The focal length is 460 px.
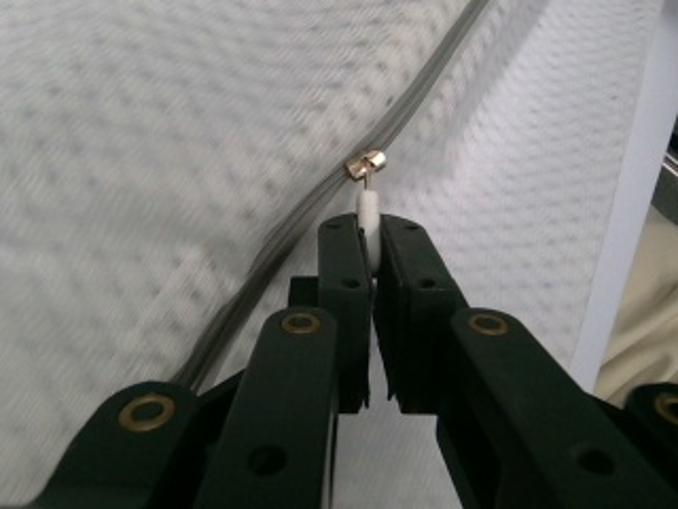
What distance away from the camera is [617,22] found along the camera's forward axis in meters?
0.190

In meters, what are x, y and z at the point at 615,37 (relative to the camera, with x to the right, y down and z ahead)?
(0.113, -0.089, 0.187)

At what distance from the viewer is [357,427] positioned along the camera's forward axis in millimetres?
115

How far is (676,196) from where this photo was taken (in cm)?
104.4

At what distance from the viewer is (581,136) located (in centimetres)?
16.6

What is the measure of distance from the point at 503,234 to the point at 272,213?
2.95 inches

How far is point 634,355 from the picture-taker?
0.221 m

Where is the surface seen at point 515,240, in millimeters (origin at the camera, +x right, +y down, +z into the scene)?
(56, -4, 146)

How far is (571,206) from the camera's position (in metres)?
0.154

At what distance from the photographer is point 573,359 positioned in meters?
0.138

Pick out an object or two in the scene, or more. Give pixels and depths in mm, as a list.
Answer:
- brass slider (369,162): 123 mm

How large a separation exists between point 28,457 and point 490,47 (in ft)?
0.587

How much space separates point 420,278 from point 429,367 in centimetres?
1.5

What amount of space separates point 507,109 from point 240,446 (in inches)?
6.06

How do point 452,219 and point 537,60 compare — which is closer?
point 452,219

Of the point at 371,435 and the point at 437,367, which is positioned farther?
the point at 371,435

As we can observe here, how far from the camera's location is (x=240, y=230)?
0.370ft

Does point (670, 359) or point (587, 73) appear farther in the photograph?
point (670, 359)
